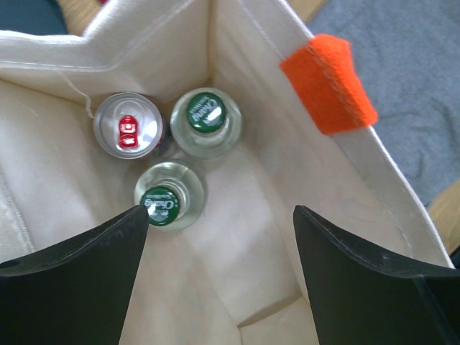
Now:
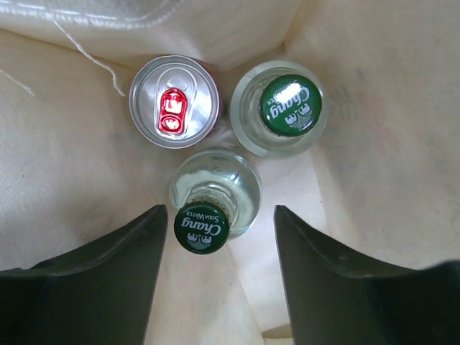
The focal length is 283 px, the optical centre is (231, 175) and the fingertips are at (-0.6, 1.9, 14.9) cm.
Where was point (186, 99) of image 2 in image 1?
[137, 122]
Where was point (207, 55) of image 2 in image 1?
[147, 88]
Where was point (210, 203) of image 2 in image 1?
[163, 186]
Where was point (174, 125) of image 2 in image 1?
[130, 142]
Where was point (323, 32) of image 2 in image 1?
[227, 66]
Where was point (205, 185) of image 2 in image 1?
[159, 180]
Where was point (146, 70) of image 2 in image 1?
[106, 104]
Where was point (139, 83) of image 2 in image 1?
[101, 114]
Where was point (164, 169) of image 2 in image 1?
[127, 182]
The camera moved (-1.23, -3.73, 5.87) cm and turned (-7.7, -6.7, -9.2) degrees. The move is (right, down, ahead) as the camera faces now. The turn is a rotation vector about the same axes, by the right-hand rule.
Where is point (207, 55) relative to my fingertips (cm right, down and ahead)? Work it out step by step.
Same point in image 1: (147, 88)
Lens distortion: small
Corrected for the turn = (147, 88) rotated by (7.7, 6.7, 9.2) degrees = (197, 37)
Parallax in y = 37 - 55 = -18 px
Pixels from centre = 37 - 175 = -138 px
Depth = (focal length · move down - pixels from centre · move ahead) / parallax = (283 · (-3.73) - (-138) · 5.87) / (-18) = (-1055.59 - (-810.06)) / (-18) = -245.53 / (-18) = 13.6 cm
Right of the camera = (x - centre x) · depth / focal length = (207 - 231) · 13.6 / 283 = -1.2 cm
Down from the camera = (y - centre y) · depth / focal length = (55 - 175) · 13.6 / 283 = -5.8 cm
Offset = (right, down, depth) - fingertips = (-1.2, -5.8, 13.6) - (-0.6, 1.9, 14.9) = (-0.6, -7.7, -1.3) cm
Between the fingers? no
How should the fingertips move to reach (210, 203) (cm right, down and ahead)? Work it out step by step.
Same point in image 1: (163, 186)
Lens distortion: small
Corrected for the turn = (163, 186) rotated by (7.7, 6.7, 9.2) degrees = (199, 140)
Parallax in y = 140 - 203 = -63 px
Pixels from centre = 140 - 175 = -35 px
Depth = (focal length · move down - pixels from centre · move ahead) / parallax = (283 · (-3.73) - (-35) · 5.87) / (-63) = (-1055.59 - (-205.45)) / (-63) = -850.14 / (-63) = 13.5 cm
Right of the camera = (x - centre x) · depth / focal length = (210 - 231) · 13.5 / 283 = -1.0 cm
Down from the camera = (y - centre y) · depth / focal length = (203 - 175) · 13.5 / 283 = 1.3 cm
Offset = (right, down, depth) - fingertips = (-1.0, 1.3, 13.5) - (-0.6, 1.9, 14.9) = (-0.4, -0.6, -1.4) cm
Between the fingers? maybe
